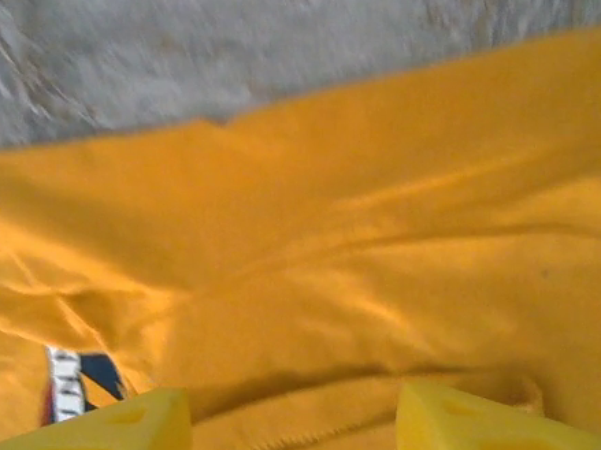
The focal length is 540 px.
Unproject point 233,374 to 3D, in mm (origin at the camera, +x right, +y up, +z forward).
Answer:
(-24, -54, 195)

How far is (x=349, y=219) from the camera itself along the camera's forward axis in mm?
176

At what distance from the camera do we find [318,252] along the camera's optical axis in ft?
0.589

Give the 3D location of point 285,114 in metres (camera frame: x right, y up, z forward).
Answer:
(-0.006, 0.041, 0.194)

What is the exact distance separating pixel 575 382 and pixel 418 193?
7.0 centimetres

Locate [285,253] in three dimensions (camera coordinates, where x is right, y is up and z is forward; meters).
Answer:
(-0.005, -0.010, 0.185)

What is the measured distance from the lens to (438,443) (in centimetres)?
7.0

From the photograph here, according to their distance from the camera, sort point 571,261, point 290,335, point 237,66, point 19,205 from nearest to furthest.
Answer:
point 571,261, point 290,335, point 237,66, point 19,205

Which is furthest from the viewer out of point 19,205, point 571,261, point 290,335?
point 19,205

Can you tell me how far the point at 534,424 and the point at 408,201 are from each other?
0.103 meters

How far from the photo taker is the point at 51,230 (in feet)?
0.762

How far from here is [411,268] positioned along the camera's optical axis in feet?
0.546

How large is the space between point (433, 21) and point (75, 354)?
8.23 inches

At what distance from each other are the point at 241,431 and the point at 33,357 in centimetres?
12.7

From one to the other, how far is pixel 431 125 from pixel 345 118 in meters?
0.030

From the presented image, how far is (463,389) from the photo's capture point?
6.41 inches

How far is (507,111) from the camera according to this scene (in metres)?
0.162

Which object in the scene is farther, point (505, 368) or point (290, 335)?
point (290, 335)

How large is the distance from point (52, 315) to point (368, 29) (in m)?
0.180

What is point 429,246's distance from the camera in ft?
0.533

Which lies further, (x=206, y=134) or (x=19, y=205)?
(x=19, y=205)

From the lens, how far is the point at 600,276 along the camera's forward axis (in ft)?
0.482

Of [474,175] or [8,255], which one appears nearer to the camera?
[474,175]
